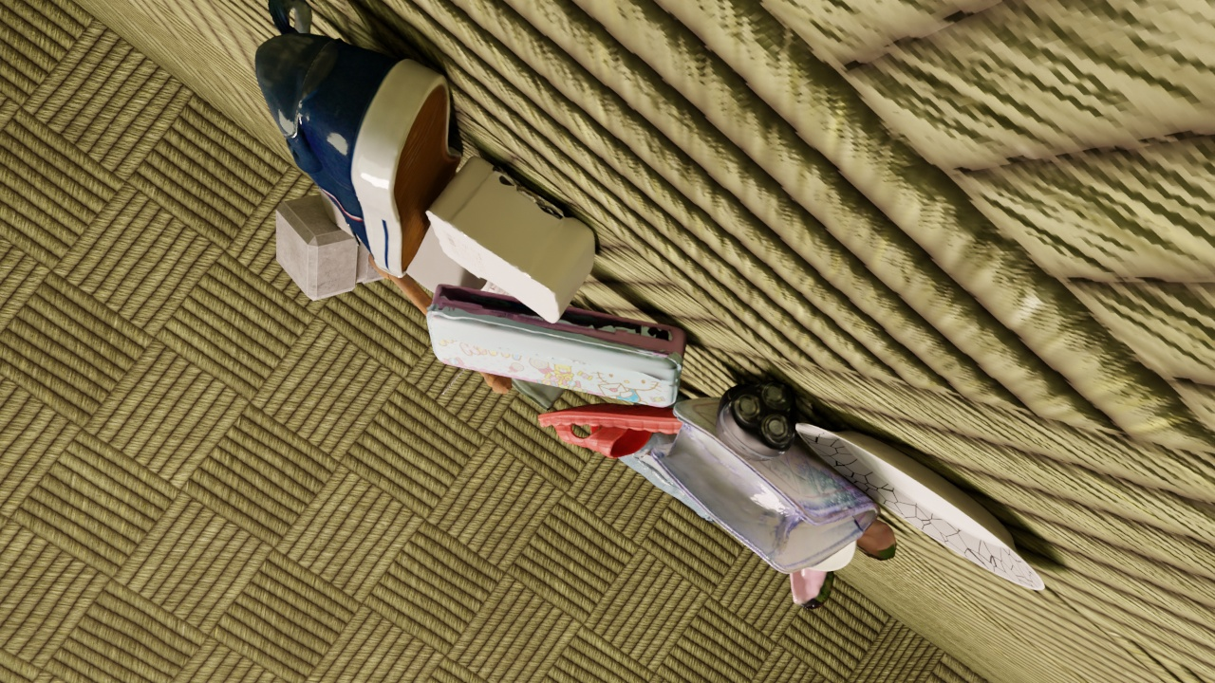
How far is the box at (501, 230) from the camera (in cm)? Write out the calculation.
Edge pixels: (441, 193), (583, 283)
True size across the view ≈ 11.9 cm
Size in pixels = √((583 - 441)² + (283 - 193)²) = 168 px
Focal length ≈ 870 px
Distance = focal length × true size / size in pixels = 870 × 11.9 / 168 = 61.6 cm
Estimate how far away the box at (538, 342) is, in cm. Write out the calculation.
Edge pixels: (425, 319), (681, 368)
True size across the view ≈ 21.4 cm
Size in pixels = √((681 - 425)² + (368 - 319)²) = 261 px
Distance = focal length × true size / size in pixels = 870 × 21.4 / 261 = 71.3 cm
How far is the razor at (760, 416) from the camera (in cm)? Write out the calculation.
Edge pixels: (716, 422), (795, 422)
True size across the view ≈ 6.0 cm
Size in pixels = 795 - 716 = 79 px
Distance = focal length × true size / size in pixels = 870 × 6.0 / 79 = 66.1 cm
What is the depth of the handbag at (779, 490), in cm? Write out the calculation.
Edge pixels: (674, 407), (843, 548)
True size across the view ≈ 18.0 cm
Size in pixels = √((843 - 674)² + (548 - 407)²) = 220 px
Distance = focal length × true size / size in pixels = 870 × 18.0 / 220 = 71.2 cm
